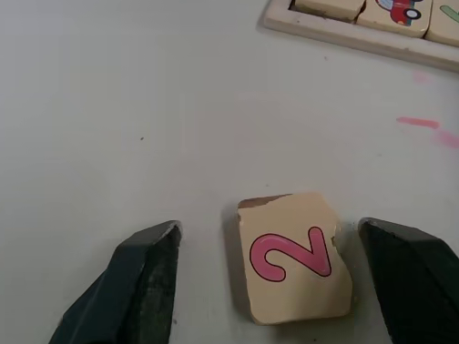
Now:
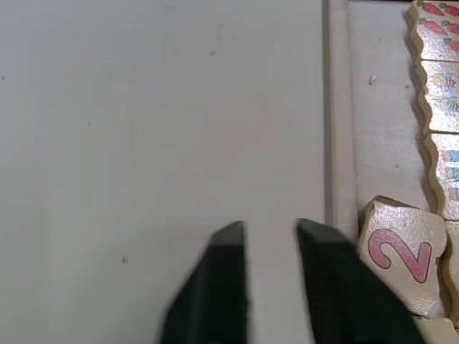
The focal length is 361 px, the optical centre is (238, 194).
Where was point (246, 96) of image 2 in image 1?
out of view
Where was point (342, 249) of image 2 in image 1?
on the gripper
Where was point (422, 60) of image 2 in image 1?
out of view
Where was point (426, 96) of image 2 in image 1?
out of view
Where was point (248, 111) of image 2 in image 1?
out of view
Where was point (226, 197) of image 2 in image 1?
out of view
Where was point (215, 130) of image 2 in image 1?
out of view
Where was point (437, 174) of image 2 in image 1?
out of view
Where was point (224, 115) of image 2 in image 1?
out of view
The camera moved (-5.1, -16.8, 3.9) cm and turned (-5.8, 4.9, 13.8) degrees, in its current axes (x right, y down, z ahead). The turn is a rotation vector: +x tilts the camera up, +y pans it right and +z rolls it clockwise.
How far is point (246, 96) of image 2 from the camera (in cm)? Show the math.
In image 1: out of view, so can't triangulate
Estimated depth ≈ 15.5 cm
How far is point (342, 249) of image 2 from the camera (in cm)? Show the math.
In image 1: it moves with the camera, so can't triangulate
Estimated depth ≈ 8.0 cm
